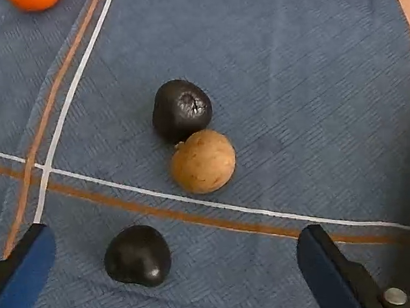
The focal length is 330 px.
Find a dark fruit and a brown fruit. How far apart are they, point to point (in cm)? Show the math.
Dark fruit: pixel (138, 256), depth ≈ 11.5 cm
Brown fruit: pixel (202, 161), depth ≈ 12.4 cm
Gap across the image ≈ 4.2 cm
Depth gap = 12.4 - 11.5 = 0.9 cm
Total distance = √(gap across the image² + depth gap²) = √(4.2² + 0.9²) = 4.3 cm
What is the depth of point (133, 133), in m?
0.151
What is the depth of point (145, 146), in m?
0.149
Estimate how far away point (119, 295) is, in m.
0.124
